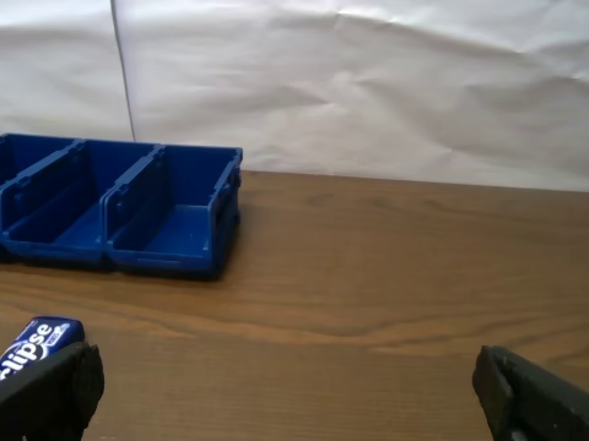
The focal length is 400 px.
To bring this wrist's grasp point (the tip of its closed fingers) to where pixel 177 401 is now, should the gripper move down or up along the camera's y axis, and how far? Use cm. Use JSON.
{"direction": "down", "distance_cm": 9.3}

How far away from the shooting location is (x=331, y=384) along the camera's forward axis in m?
0.290

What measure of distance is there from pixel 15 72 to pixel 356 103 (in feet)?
1.594

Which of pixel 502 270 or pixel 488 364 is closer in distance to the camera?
pixel 488 364

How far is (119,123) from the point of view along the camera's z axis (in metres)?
0.592

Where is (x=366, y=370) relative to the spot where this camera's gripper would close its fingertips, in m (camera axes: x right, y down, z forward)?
(0.054, 0.082, 0.203)

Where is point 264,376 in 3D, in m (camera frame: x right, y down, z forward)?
(-0.022, 0.115, 0.294)

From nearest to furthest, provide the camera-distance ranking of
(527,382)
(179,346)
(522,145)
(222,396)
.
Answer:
(527,382) → (222,396) → (179,346) → (522,145)

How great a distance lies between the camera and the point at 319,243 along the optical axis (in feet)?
1.486

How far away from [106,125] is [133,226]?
0.275 m

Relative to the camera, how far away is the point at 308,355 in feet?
1.023

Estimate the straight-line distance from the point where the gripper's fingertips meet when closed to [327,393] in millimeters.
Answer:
207

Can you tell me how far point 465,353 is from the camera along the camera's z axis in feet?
1.054

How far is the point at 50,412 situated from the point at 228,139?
1.781 ft

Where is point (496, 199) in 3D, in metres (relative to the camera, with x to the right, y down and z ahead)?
(0.287, -0.030, 0.571)

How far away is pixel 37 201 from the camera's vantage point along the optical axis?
400 millimetres

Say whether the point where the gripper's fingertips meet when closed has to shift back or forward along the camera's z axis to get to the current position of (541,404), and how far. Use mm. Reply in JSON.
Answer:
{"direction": "back", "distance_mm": 24}

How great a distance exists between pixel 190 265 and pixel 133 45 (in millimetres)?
350

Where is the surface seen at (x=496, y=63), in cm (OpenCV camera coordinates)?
(26.0, -20.4, 51.9)

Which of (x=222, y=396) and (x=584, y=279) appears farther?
(x=584, y=279)

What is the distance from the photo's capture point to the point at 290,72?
0.541m

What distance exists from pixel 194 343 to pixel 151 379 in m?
0.042

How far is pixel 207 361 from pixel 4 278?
229 mm

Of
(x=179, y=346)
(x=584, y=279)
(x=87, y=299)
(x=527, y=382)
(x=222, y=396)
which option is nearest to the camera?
(x=527, y=382)

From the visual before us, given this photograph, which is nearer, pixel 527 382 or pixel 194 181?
pixel 527 382

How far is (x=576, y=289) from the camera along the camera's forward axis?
39.8 cm

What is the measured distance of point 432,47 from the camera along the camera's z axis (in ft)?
1.685
